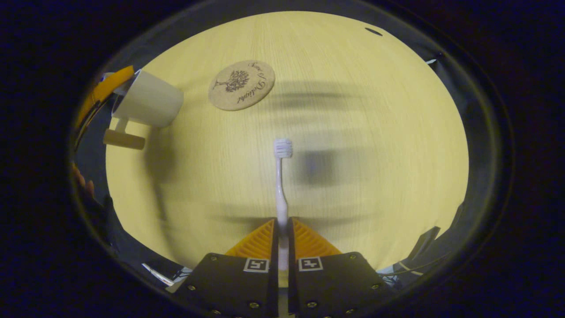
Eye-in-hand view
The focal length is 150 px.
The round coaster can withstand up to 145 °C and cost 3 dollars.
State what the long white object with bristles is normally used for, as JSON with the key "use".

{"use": "brushing teeth"}

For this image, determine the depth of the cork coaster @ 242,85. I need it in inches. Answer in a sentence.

From the viewpoint of this photo, the cork coaster @ 242,85 is 6 inches away.

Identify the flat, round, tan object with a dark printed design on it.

It looks like a coaster.

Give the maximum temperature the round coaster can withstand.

145 °C

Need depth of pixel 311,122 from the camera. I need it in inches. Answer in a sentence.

Pixel 311,122 has a depth from the camera of 6 inches.

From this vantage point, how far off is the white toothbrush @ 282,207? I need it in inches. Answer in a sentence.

The white toothbrush @ 282,207 is at a depth of 6 inches.

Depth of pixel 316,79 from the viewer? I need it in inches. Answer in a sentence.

From the viewpoint of this photo, pixel 316,79 is 6 inches away.

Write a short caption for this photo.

A robotic gripper holds a white toothbrush over a pale wooden table with a coaster and a mug-like object nearby.

